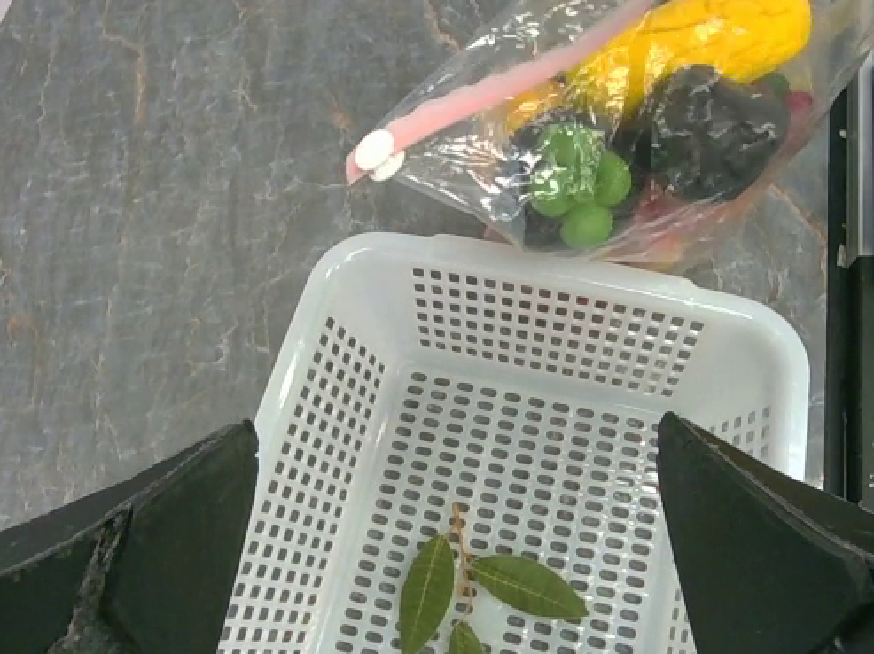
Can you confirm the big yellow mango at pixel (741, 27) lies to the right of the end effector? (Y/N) Y
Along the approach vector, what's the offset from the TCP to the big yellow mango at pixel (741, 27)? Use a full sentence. Along the gripper's pointing direction, the big yellow mango at pixel (741, 27) lies ahead of the fingertips by 20.9cm.
